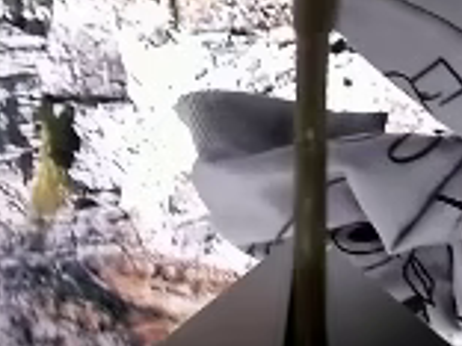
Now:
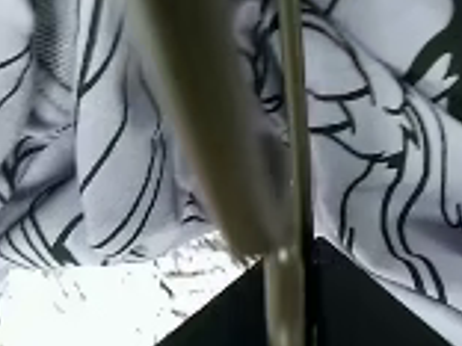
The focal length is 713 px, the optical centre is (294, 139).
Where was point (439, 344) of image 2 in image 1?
on the gripper
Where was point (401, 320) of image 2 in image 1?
on the gripper
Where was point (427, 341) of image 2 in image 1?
on the gripper
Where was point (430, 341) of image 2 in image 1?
on the gripper
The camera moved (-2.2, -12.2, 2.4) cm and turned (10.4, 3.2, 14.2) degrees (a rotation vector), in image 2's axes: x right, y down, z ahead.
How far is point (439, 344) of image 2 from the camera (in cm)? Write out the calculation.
Match in image 1: it moves with the camera, so can't triangulate
Depth by eye: about 11.2 cm
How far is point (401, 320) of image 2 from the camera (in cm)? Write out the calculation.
Match in image 1: it moves with the camera, so can't triangulate
Depth by eye: about 12.0 cm
